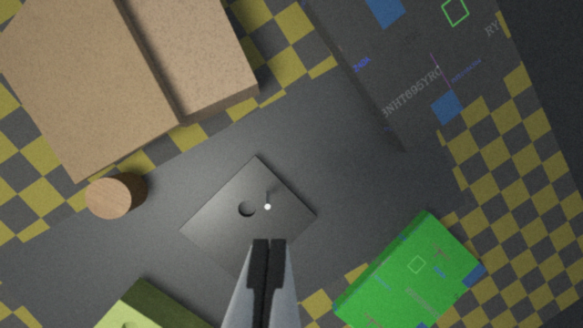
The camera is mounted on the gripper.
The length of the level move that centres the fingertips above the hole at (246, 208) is 4 cm.
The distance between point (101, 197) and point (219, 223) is 12 cm.
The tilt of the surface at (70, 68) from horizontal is 22 deg.
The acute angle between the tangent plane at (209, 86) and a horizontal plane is 0 deg.
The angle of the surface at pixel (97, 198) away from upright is 90 deg.
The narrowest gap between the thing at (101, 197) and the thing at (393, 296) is 27 cm.
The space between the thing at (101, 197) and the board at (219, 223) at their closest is 5 cm.
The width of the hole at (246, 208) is 2 cm.
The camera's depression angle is 80 deg.
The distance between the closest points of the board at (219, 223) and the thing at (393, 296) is 10 cm.
